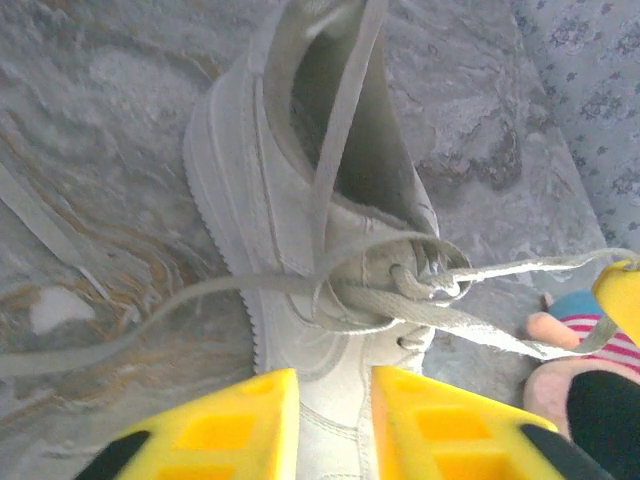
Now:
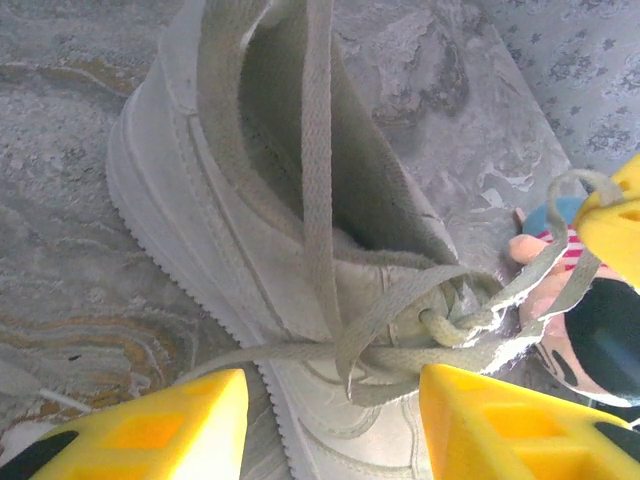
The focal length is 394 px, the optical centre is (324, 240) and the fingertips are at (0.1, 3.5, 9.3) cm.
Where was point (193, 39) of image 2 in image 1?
[274, 25]
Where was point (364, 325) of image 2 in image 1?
[340, 251]
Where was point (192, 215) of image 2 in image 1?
[238, 160]
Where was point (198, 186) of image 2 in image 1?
[248, 130]
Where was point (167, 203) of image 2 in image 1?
[222, 151]
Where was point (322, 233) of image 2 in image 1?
[327, 178]
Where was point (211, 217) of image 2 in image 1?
[250, 157]
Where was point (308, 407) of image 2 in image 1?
[281, 346]
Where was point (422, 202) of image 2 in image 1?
[423, 197]
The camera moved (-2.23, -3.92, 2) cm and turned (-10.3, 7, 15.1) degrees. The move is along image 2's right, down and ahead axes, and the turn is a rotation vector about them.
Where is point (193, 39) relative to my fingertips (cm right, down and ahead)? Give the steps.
In image 1: (274, 25)
Lens distortion: small
Corrected for the turn = (274, 25) rotated by (10.3, -7, -15.1) degrees = (141, -55)
Shift in y = -55 - 39 = -94 px
Pixels from centre = -55 - 240 = -295 px
Depth = (focal length * move down - pixels from centre * move ahead) / shift = (394 * (-3.92) - (-295) * 2) / (-94) = (-1544.48 - (-590)) / (-94) = -954.48 / (-94) = 10.2 cm
Right of the camera = (x - centre x) * depth / focal length = (193 - 324) * 10.2 / 394 = -3.4 cm
Down from the camera = (y - centre y) * depth / focal length = (39 - 240) * 10.2 / 394 = -5.2 cm
Offset = (right, down, depth) - fingertips = (-3.4, -5.2, 10.2) - (0.1, 3.5, 9.3) = (-3.5, -8.7, 0.9) cm
Between the fingers? no
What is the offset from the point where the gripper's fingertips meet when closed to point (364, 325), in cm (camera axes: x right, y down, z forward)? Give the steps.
In image 1: (340, 251)
Lens distortion: small
Corrected for the turn = (340, 251) rotated by (10.3, -7, -15.1) degrees = (285, 182)
Shift in y = 182 - 325 = -143 px
Pixels from centre = 182 - 240 = -58 px
Depth = (focal length * move down - pixels from centre * move ahead) / shift = (394 * (-3.92) - (-58) * 2) / (-143) = (-1544.48 - (-116)) / (-143) = -1428.48 / (-143) = 10.0 cm
Right of the camera = (x - centre x) * depth / focal length = (364 - 324) * 10.0 / 394 = 1.0 cm
Down from the camera = (y - centre y) * depth / focal length = (325 - 240) * 10.0 / 394 = 2.2 cm
Offset = (right, down, depth) - fingertips = (1.0, 2.2, 10.0) - (0.1, 3.5, 9.3) = (0.9, -1.3, 0.7) cm
Between the fingers? maybe
